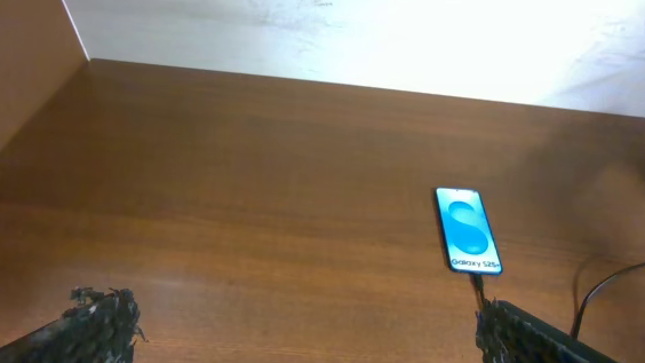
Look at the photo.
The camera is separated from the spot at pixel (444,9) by 71.2 cm.
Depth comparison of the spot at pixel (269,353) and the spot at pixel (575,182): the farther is the spot at pixel (575,182).
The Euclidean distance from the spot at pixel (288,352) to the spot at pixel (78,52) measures 76.8 cm.
